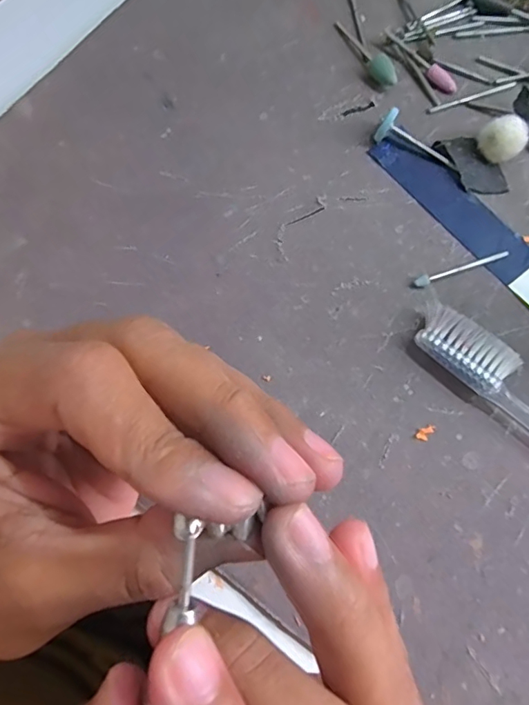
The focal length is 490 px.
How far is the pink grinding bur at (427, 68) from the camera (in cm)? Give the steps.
Edge pixels: (385, 34), (456, 90)
Physical span ≈ 4.3 cm
Span in the image = √((456 - 385)² + (90 - 34)²) = 90 px
Distance from the camera = focal length · physical span / span in the image = 490 · 4.3 / 90 = 23.4 cm
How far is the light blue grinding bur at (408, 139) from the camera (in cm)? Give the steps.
Edge pixels: (392, 107), (456, 171)
Physical span ≈ 4.0 cm
Span in the image = √((456 - 392)² + (171 - 107)²) = 91 px
Distance from the camera = focal length · physical span / span in the image = 490 · 4.0 / 91 = 21.5 cm
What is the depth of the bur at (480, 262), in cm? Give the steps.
Edge pixels: (411, 287), (508, 251)
Physical span ≈ 4.3 cm
Span in the image = √((508 - 411)² + (287 - 251)²) = 103 px
Distance from the camera = focal length · physical span / span in the image = 490 · 4.3 / 103 = 20.5 cm
